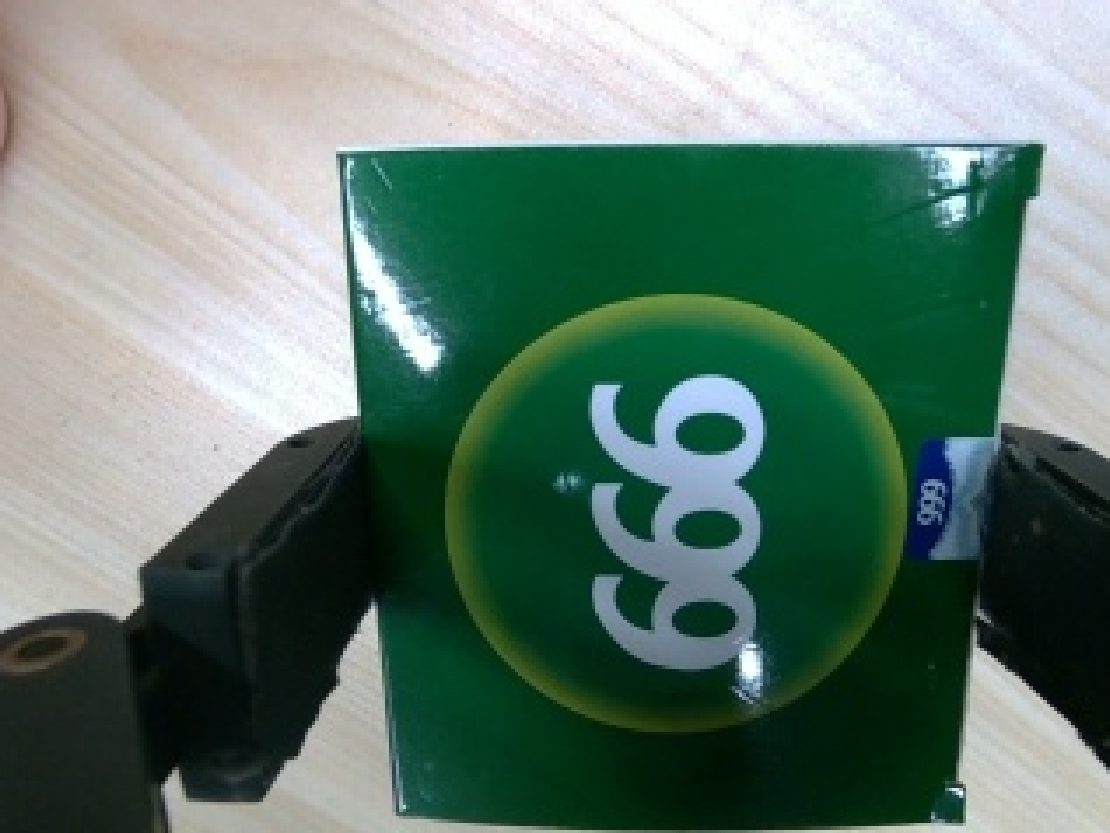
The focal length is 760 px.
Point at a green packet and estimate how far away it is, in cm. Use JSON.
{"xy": [681, 330], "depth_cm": 8.1}
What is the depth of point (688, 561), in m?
0.086
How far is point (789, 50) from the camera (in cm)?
14.8
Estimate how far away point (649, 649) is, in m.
0.089
